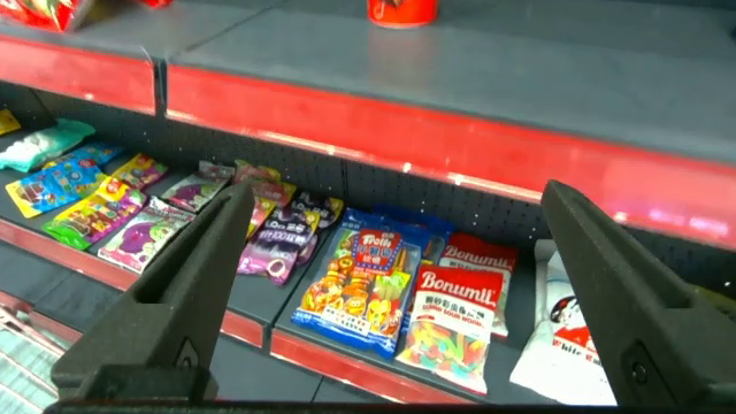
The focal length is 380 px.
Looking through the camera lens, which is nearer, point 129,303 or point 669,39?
point 129,303

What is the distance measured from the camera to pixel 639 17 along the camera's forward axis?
35.8 cm

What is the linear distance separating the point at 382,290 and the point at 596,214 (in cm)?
48.9

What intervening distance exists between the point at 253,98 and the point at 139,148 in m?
0.815

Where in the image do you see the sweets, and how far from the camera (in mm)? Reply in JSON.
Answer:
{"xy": [368, 286], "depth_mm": 579}

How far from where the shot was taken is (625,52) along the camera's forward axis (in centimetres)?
29.3

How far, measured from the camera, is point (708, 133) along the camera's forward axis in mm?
198

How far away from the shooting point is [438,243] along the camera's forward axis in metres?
0.670

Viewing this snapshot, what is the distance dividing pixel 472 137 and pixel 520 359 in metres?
0.424

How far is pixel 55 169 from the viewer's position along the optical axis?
0.808 m

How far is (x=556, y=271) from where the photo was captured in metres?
0.572

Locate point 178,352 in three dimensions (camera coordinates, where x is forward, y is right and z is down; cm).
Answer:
(7.7, -3.8, 2.9)

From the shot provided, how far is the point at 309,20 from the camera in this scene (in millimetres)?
366

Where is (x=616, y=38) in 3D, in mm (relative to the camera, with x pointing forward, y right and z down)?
(318, 213, -144)

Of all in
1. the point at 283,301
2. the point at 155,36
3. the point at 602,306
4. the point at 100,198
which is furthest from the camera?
the point at 100,198

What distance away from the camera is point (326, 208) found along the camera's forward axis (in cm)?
73.0

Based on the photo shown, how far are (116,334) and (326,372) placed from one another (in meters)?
0.530

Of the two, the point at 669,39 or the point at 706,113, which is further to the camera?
the point at 669,39
